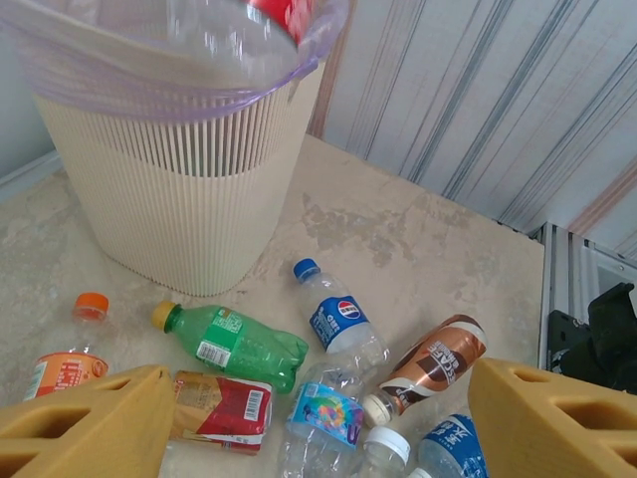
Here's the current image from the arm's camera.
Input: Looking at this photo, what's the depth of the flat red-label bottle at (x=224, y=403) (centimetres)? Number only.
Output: 33.4
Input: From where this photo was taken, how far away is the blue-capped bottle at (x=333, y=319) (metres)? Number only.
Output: 0.420
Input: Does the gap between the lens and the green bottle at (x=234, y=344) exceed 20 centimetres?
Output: yes
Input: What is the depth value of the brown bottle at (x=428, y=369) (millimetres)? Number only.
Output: 405
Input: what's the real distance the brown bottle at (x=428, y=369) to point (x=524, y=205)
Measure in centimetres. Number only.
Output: 45.1
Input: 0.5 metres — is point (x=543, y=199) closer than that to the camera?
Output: no
